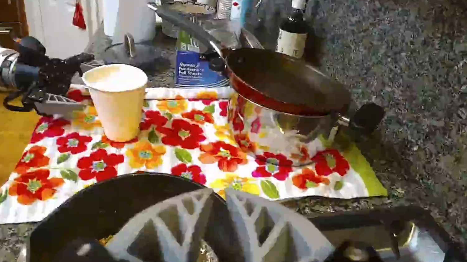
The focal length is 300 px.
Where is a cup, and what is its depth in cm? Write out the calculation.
Pixel: (119, 102)
Edges: (109, 64), (138, 133)
Size in the image = √((138 - 109)² + (133 - 64)²) = 75 px
Real size ≈ 12.0 cm
Depth = focal length · real size / size in the image = 300 · 12.0 / 75 = 48.0 cm
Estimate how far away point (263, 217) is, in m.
0.096
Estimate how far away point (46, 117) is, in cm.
53.1
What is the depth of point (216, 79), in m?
0.655
